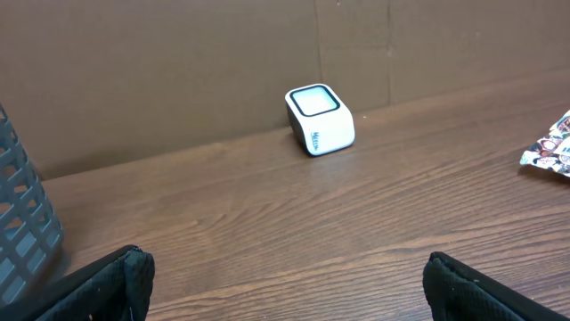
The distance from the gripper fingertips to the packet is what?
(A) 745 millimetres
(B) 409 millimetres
B
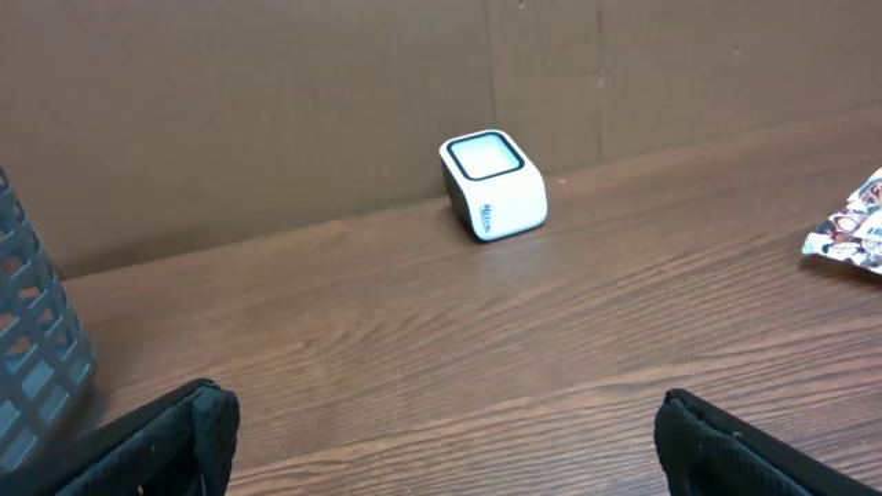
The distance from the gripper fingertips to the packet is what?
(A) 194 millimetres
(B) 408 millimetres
B
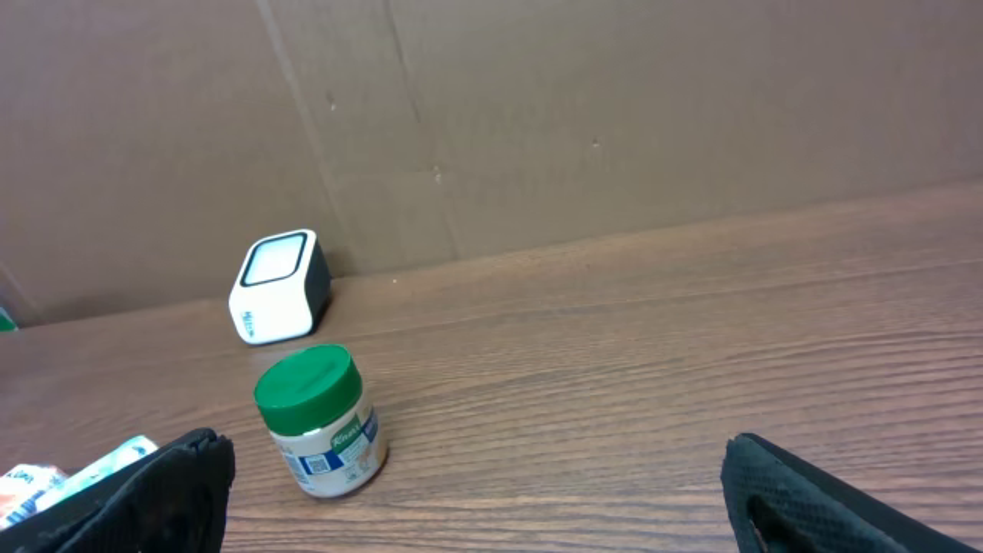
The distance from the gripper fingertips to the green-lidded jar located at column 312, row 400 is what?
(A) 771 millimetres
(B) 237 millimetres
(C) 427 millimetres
B
